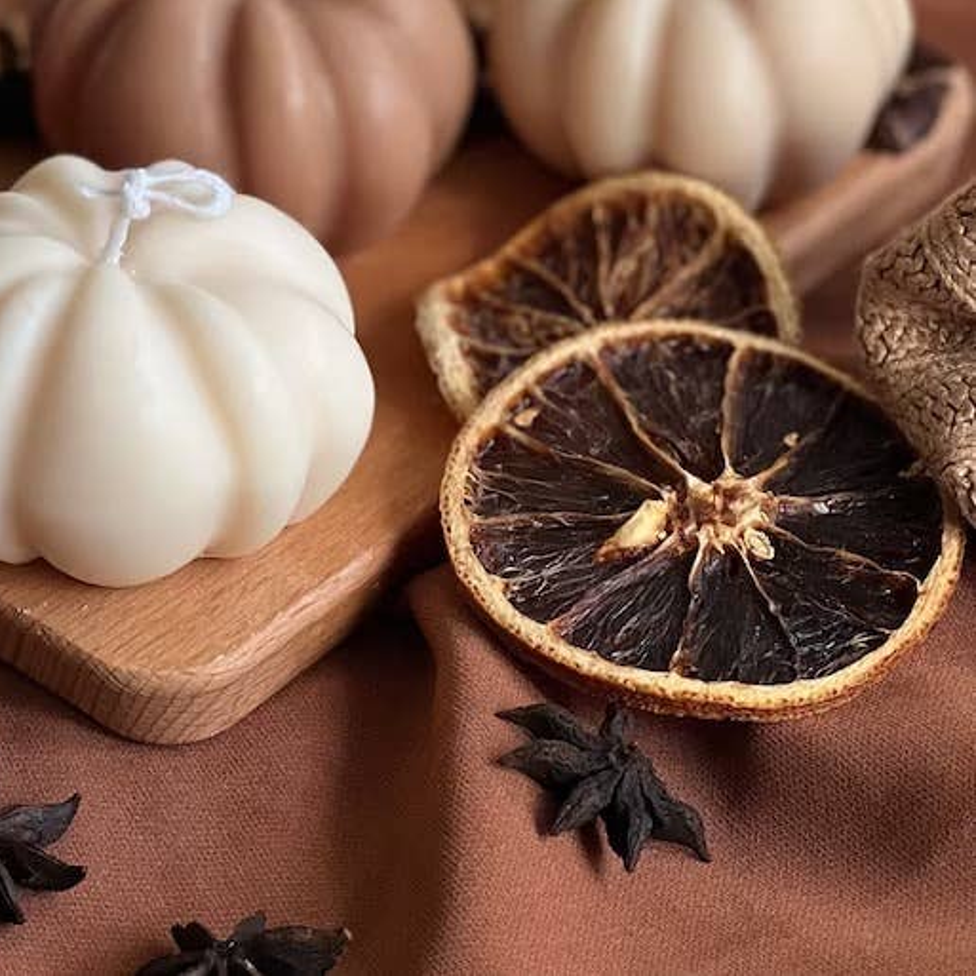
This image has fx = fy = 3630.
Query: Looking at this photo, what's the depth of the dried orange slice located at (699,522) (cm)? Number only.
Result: 45.5
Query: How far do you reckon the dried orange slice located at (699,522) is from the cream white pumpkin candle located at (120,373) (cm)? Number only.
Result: 7.6
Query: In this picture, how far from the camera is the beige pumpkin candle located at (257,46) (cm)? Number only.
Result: 49.9
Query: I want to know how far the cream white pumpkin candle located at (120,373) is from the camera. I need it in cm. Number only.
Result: 44.3
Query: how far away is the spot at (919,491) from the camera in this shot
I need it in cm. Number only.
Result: 46.2
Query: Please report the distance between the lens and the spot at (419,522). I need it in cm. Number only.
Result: 47.1
